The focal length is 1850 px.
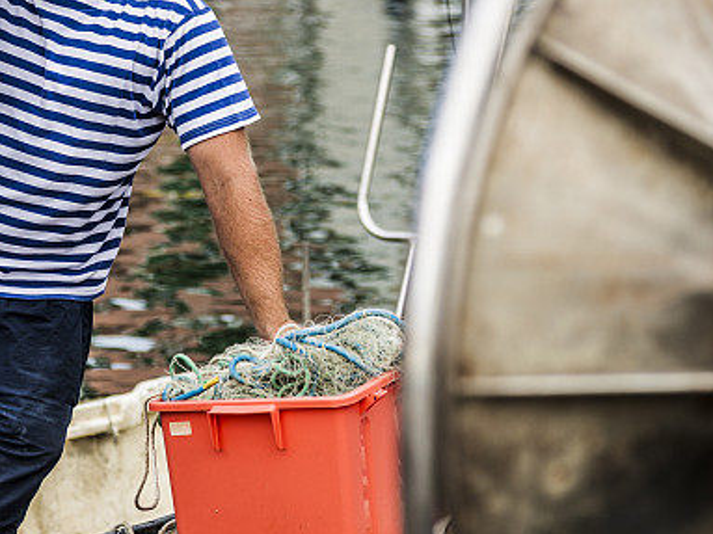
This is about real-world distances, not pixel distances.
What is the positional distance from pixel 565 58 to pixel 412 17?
55.2 feet

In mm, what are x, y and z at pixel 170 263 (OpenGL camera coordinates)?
(-1044, 21, -10390)

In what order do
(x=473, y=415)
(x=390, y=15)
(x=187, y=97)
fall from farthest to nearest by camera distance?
1. (x=390, y=15)
2. (x=187, y=97)
3. (x=473, y=415)

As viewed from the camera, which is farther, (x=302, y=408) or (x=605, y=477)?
(x=302, y=408)

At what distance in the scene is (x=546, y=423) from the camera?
1944mm

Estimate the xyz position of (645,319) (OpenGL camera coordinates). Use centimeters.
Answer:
(31, -6, -200)

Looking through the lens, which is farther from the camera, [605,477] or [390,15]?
[390,15]

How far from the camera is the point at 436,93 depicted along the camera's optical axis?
14714 millimetres

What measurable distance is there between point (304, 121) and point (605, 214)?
11.8 m

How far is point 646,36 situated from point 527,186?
10.2 inches

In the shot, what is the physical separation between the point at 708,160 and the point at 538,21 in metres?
0.28

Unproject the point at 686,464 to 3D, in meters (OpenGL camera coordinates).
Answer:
(0.36, -0.22, -2.03)

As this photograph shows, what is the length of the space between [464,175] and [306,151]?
11036 mm

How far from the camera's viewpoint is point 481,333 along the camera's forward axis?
191 centimetres

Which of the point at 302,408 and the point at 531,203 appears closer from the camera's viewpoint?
the point at 531,203

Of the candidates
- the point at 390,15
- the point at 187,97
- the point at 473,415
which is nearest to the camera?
the point at 473,415

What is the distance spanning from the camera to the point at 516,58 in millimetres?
1947

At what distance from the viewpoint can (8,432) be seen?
3.73m

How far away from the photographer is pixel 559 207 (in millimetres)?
1982

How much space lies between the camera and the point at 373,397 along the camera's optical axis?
3854 mm

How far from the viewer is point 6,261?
3.70 metres

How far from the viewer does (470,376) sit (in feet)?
6.21

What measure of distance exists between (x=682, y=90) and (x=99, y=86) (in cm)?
180
